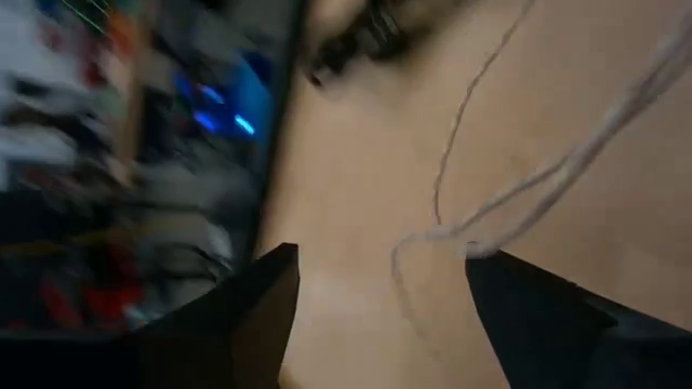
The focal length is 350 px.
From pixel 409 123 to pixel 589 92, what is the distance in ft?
0.339

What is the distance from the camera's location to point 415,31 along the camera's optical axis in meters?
0.238

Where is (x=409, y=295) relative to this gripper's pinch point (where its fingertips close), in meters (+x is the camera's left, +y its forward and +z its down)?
(-0.028, 0.110, 0.042)

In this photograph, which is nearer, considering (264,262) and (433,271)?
(264,262)

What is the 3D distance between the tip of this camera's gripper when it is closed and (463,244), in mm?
103

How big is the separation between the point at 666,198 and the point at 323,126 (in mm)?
233

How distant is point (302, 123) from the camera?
33.3cm

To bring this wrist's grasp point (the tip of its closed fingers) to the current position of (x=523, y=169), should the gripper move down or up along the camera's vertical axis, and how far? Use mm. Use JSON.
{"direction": "up", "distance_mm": 34}

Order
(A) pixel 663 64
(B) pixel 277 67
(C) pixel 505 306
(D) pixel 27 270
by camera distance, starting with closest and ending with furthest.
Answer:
1. (C) pixel 505 306
2. (A) pixel 663 64
3. (B) pixel 277 67
4. (D) pixel 27 270

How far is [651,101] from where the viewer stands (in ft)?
0.465

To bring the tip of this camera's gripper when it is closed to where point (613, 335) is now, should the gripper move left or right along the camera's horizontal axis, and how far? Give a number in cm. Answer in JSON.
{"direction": "right", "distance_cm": 3.3}

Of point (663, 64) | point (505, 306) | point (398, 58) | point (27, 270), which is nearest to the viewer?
point (505, 306)

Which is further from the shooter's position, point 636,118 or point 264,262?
point 636,118

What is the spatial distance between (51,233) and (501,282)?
2834 mm

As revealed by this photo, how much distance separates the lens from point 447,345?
19.7cm

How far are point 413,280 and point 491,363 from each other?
0.204 ft

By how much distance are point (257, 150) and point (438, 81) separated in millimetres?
217

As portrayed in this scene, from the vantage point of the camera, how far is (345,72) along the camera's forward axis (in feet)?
0.954

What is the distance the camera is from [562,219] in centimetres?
16.1

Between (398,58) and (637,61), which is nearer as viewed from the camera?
(637,61)

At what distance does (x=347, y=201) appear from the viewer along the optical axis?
272 mm

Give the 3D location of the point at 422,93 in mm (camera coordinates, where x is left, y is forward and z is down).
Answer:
(-48, 229, -69)

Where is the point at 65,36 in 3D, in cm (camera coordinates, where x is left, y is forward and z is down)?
(186.4, 228.1, -106.7)

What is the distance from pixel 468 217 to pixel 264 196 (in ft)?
0.775

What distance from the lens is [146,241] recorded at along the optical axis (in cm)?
253.5

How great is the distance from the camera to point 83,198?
2366 millimetres

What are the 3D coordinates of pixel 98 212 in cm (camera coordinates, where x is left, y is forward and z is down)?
(172.1, 239.2, 9.8)
